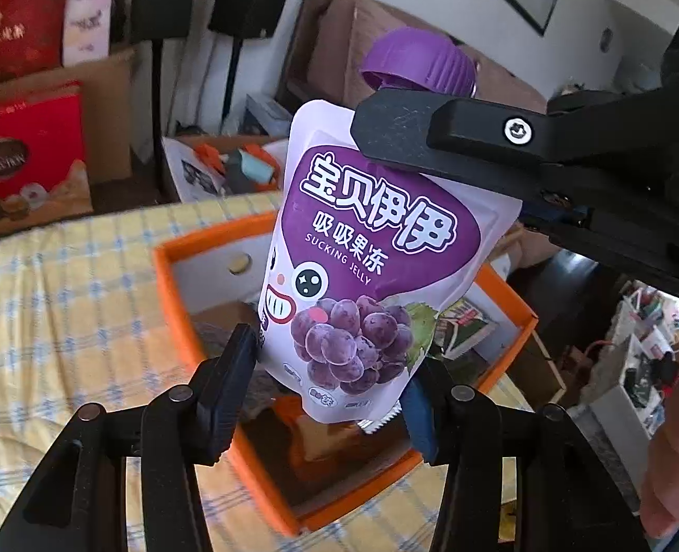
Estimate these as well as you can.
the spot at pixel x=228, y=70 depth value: 791 millimetres
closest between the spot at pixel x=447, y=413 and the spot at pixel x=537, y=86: the spot at pixel x=447, y=413
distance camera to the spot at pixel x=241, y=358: 95 millimetres
